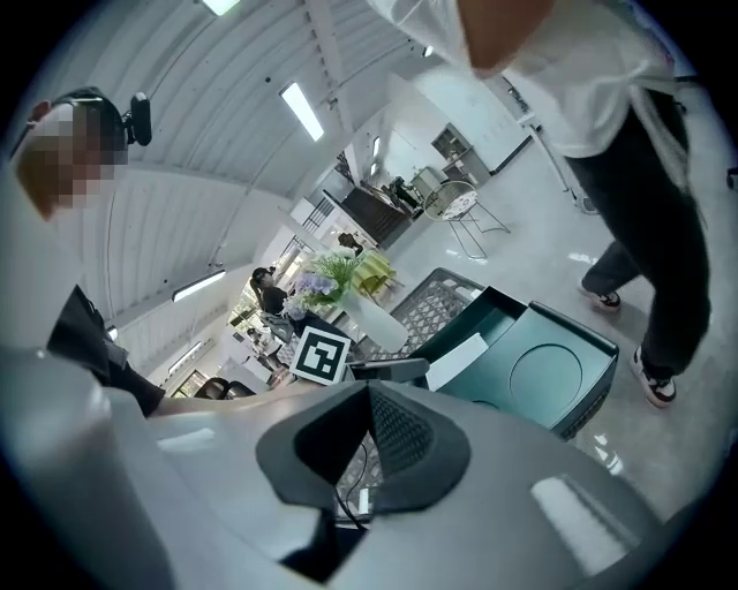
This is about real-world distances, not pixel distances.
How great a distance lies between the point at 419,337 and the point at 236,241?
380.3cm

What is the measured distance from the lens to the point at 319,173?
10.586 ft

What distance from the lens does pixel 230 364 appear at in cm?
442.4

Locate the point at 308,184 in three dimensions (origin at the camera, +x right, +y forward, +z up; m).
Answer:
(-1.335, 3.305, 2.379)

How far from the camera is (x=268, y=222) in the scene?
11.232 ft

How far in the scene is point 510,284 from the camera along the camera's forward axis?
108.2cm

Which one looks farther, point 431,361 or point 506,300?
point 431,361

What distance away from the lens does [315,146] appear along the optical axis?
271.0cm

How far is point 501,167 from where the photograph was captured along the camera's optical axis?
2.42m

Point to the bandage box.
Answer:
(458, 360)

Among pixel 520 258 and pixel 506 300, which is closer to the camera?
pixel 506 300

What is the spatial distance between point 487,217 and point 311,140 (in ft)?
10.43

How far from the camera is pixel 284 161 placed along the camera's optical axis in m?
2.39

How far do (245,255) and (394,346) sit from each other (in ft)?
14.26

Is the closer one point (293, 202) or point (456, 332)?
point (456, 332)

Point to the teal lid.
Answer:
(542, 372)

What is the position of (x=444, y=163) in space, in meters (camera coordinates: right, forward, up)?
(1.770, 3.379, 3.127)

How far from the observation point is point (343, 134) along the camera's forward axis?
2886mm

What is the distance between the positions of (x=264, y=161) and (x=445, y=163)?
379.7cm
